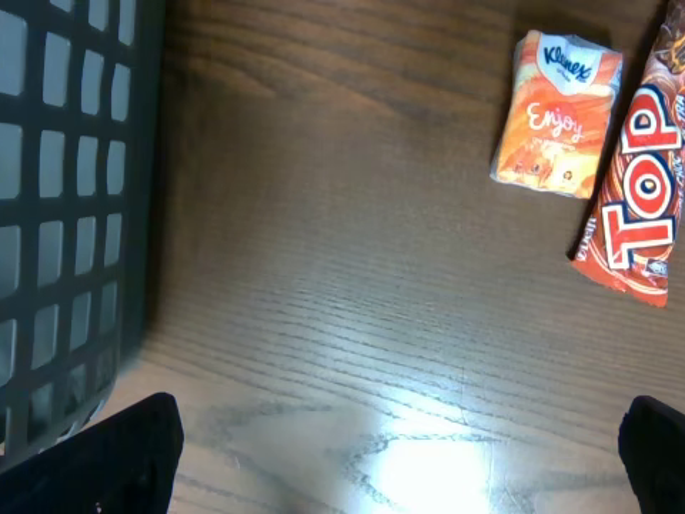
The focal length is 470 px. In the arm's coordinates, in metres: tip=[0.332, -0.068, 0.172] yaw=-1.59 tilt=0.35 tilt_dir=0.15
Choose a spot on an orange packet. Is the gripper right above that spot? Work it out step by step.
Orange packet: at (567, 69)
Spot straight below the gripper: (414, 279)
Error right in the picture ≈ 0.073 m
Error up in the picture ≈ 0.111 m
Picture right, in the arm's axes = (cos(yaw), sin(yaw)) = (cos(-1.59), sin(-1.59)) = (-0.019, -1.000)
Picture up, in the arm's axes = (-sin(yaw), cos(yaw)) = (1.000, -0.019)
Move = error right × picture right + error up × picture up = 0.073 × (-0.019, -1.000) + 0.111 × (1.000, -0.019) = (0.110, -0.075) m
Goal = tip + move = (0.332, -0.068) + (0.110, -0.075) = (0.442, -0.143) m
Distance to move = √(0.110² + (-0.075)²) = 0.133 m
Lined up (within 0.02 m)? 0.133 ≥ 0.02, so no
